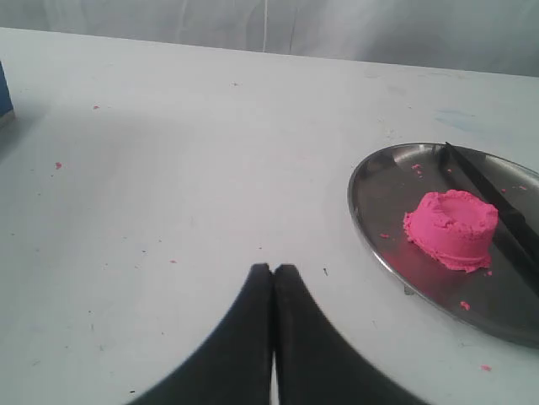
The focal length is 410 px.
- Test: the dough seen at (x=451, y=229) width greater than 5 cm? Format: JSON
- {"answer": true}
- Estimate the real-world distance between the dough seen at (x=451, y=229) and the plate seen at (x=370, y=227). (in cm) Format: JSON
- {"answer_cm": 6.6}
